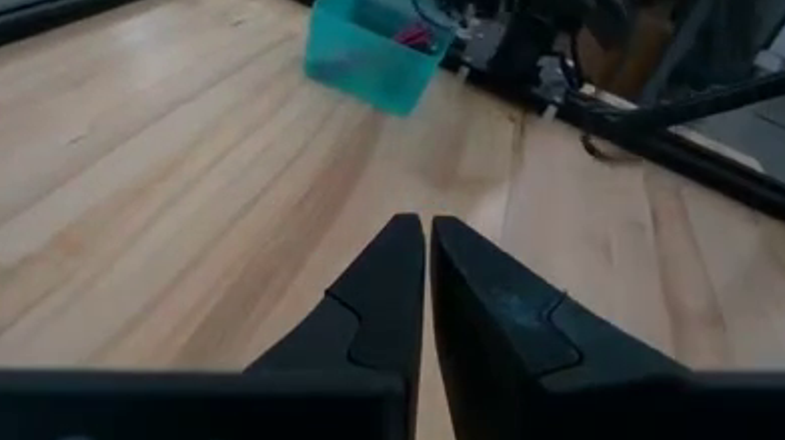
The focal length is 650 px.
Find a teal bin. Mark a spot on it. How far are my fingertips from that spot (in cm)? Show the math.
Where the fingertips would meet: at (434, 250), depth ≈ 11.0 cm
Teal bin: at (355, 65), depth ≈ 59.9 cm
Forward = object depth - fingertip depth = 59.9 - 11.0 = 48.9 cm
Right of the fingertips ≈ -2.8 cm
Down from the fingertips ≈ -8.6 cm
Total distance = sqrt(forward^2 + right^2 + down^2) = sqrt(48.9^2 + (-2.8)^2 + (-8.6)^2) = 49.7 cm
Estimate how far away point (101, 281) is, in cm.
32.6
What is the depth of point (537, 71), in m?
0.75
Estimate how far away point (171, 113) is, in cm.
47.8
